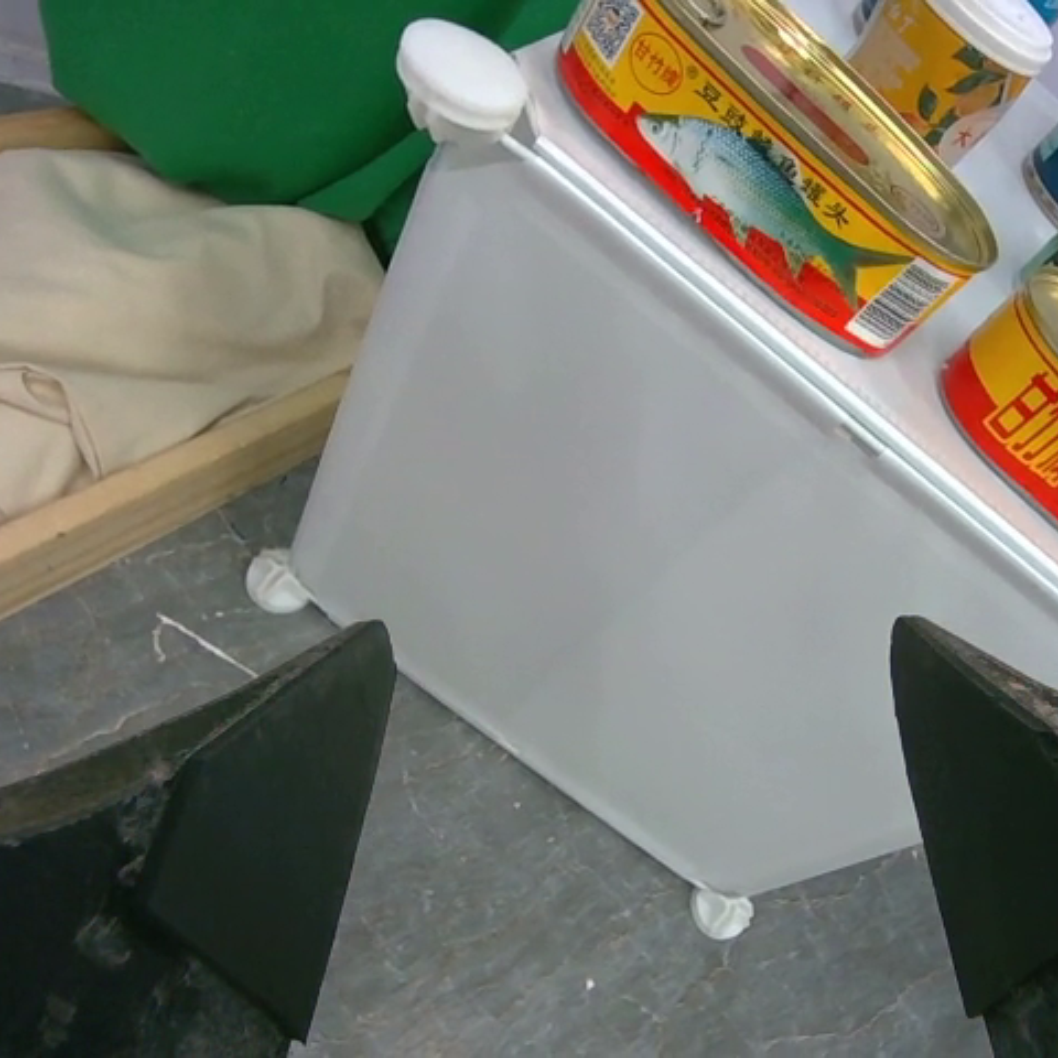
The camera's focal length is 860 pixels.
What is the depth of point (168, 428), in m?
0.415
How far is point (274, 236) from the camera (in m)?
0.470
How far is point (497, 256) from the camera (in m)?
0.265
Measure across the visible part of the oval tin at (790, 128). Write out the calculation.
Physical size ≈ 6.6 cm
Edge pixels: (697, 222), (849, 71)
Size in the image = √((849 - 697)² + (222 - 71)²) = 214 px
